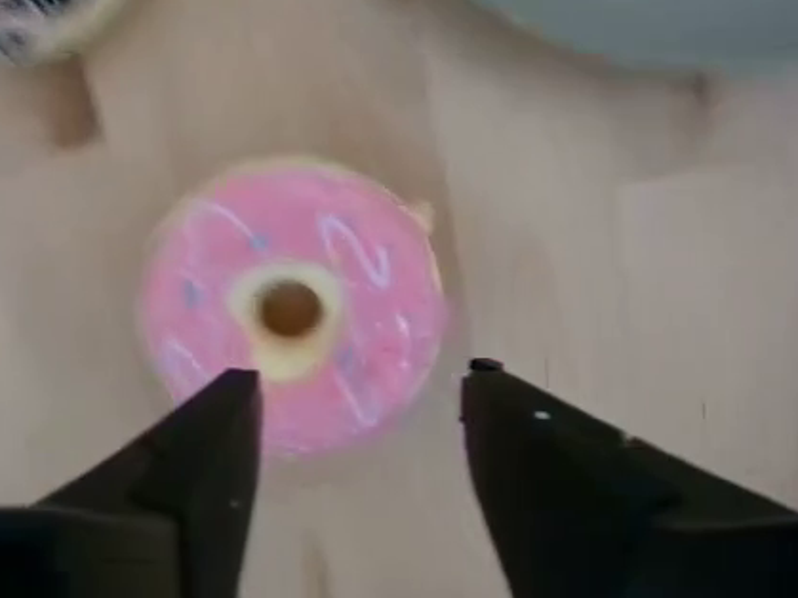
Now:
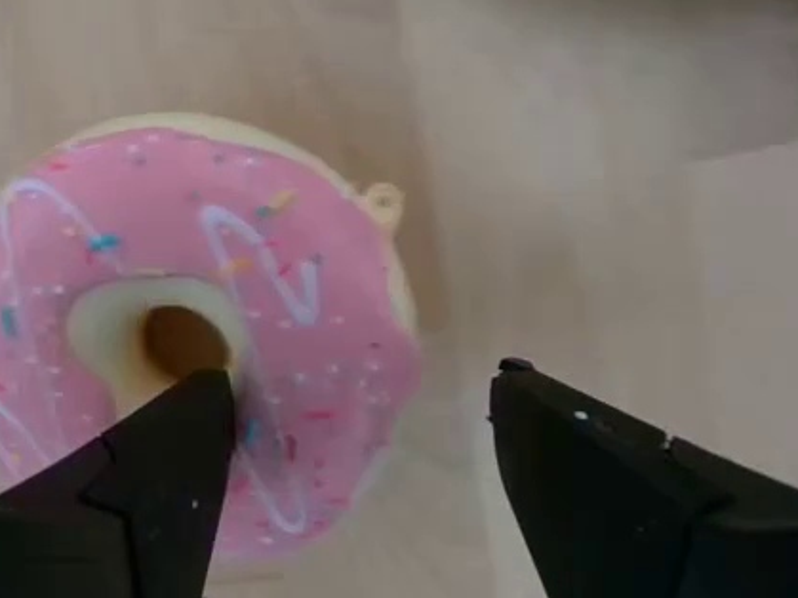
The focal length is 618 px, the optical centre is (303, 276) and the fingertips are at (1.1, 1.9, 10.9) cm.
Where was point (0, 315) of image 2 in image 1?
[186, 288]
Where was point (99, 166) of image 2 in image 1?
[257, 194]
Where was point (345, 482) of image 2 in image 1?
[403, 393]
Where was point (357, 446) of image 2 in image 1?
[411, 369]
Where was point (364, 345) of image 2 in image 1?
[417, 302]
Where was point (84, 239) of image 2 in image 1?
[245, 239]
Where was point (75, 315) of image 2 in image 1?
[235, 287]
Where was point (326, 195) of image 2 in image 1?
[396, 209]
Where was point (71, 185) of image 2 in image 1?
[237, 206]
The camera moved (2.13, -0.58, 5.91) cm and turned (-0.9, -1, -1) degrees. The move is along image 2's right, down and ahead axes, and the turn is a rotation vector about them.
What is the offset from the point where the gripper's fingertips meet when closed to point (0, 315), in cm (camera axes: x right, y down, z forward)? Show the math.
Same point in image 1: (186, 288)
Lens distortion: small
With the camera's turn undone = (186, 288) rotated by (0.9, 1, 1) degrees = (197, 276)
Parallax in x = 197 − 0 = 197 px
Pixels from centre = 197 − 303 = -106 px
Depth = (focal length × move right − pixels from centre × move ahead) ÷ parallax = (618 × 2.13 − (-106) × 5.91) ÷ 197 = (1316.34 − (-626.46)) ÷ 197 = 1942.8 ÷ 197 = 9.9 cm
Right of the camera = (x − centre x) × depth ÷ focal length = (0 − 303) × 9.9 ÷ 618 = -4.9 cm
Down from the camera = (y − centre y) × depth ÷ focal length = (315 − 276) × 9.9 ÷ 618 = 0.6 cm
From the fingertips = (right, down, depth) − fingertips = (-4.9, 0.6, 9.9) − (1.1, 1.9, 10.9) = (-6.0, -1.3, -1.0) cm
Between the fingers? no
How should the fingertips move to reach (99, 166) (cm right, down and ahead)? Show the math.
Same point in image 1: (257, 194)
Lens distortion: small
With the camera's turn undone = (257, 194) rotated by (0.9, 1, 1) degrees = (269, 184)
Parallax in x = 269 − 99 = 170 px
Pixels from centre = 269 − 303 = -34 px
Depth = (focal length × move right − pixels from centre × move ahead) ÷ parallax = (618 × 2.13 − (-34) × 5.91) ÷ 170 = (1316.34 − (-200.94)) ÷ 170 = 1517.28 ÷ 170 = 8.9 cm
Right of the camera = (x − centre x) × depth ÷ focal length = (99 − 303) × 8.9 ÷ 618 = -2.9 cm
Down from the camera = (y − centre y) × depth ÷ focal length = (166 − 276) × 8.9 ÷ 618 = -1.6 cm
From the fingertips = (right, down, depth) − fingertips = (-2.9, -1.6, 8.9) − (1.1, 1.9, 10.9) = (-4.0, -3.5, -2.0) cm
Between the fingers? no
